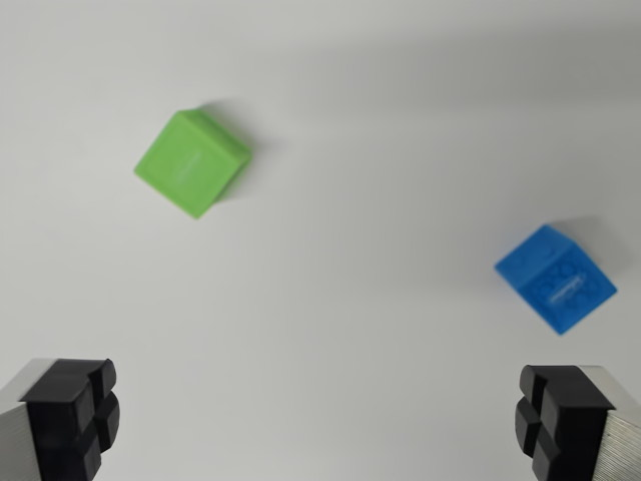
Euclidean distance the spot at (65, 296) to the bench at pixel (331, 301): 0.23 metres.
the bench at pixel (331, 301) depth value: 0.43 metres.
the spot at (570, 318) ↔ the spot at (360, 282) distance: 0.16 metres.
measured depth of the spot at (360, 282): 0.43 metres.
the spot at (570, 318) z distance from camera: 0.38 metres.
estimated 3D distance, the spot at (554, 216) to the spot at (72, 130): 0.39 metres.
